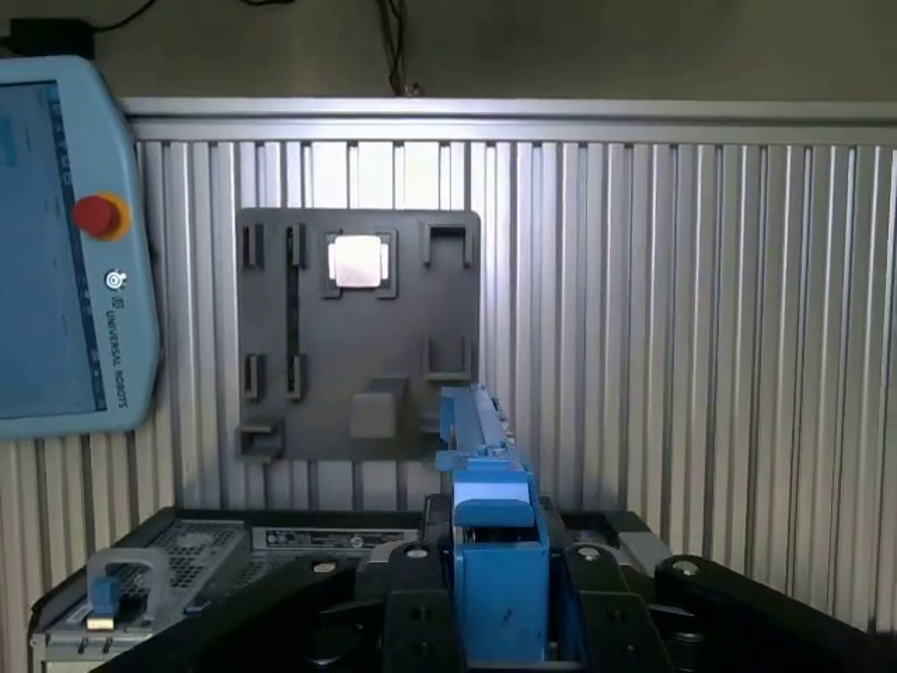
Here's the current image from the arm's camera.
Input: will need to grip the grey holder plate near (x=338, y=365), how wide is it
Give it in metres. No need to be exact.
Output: 0.20 m
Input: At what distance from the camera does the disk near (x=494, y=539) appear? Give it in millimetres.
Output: 119 mm
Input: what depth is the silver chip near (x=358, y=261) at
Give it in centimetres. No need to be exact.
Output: 45 cm
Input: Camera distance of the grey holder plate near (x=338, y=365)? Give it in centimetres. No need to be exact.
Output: 48 cm
